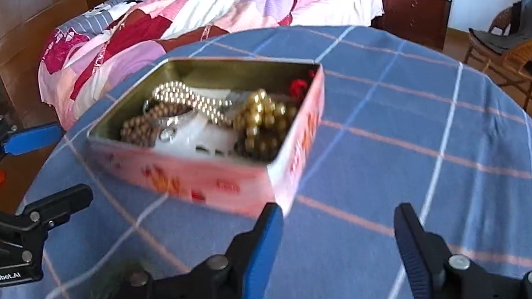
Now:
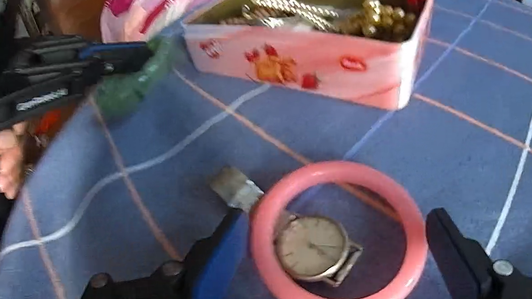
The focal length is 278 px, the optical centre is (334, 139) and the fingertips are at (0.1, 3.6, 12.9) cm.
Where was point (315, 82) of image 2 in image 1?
[202, 196]
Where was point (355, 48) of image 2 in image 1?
[226, 173]
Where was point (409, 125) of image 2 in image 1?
[290, 234]
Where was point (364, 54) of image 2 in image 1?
[235, 177]
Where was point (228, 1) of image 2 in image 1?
[131, 96]
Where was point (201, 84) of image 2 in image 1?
[113, 192]
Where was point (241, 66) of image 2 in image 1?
[140, 178]
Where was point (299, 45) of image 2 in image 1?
[182, 167]
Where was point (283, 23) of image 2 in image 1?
[178, 121]
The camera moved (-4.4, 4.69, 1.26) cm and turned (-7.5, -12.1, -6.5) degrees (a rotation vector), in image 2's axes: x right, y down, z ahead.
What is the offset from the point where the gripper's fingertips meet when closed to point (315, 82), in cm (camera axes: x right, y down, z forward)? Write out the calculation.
Match in image 1: (202, 196)
Lens distortion: too large to triangulate
Depth: about 18.6 cm
Right of the camera = (x - centre x) * depth / focal length = (315 - 334) * 18.6 / 278 = -1.3 cm
Down from the camera = (y - centre y) * depth / focal length = (82 - 139) * 18.6 / 278 = -3.8 cm
From the fingertips = (right, down, depth) - fingertips = (-1.3, -3.8, 18.6) - (0.1, 3.6, 12.9) = (-1.4, -7.4, 5.7) cm
If I closed now, would that point be between the fingertips? no
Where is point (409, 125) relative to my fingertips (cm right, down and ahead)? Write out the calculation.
Match in image 1: (290, 234)
Lens distortion: too large to triangulate
Depth: about 17.0 cm
Right of the camera = (x - centre x) * depth / focal length = (409 - 334) * 17.0 / 278 = 4.6 cm
Down from the camera = (y - centre y) * depth / focal length = (125 - 139) * 17.0 / 278 = -0.9 cm
From the fingertips = (right, down, depth) - fingertips = (4.6, -0.9, 17.0) - (0.1, 3.6, 12.9) = (4.5, -4.5, 4.1) cm
If I closed now, would that point be between the fingertips? no
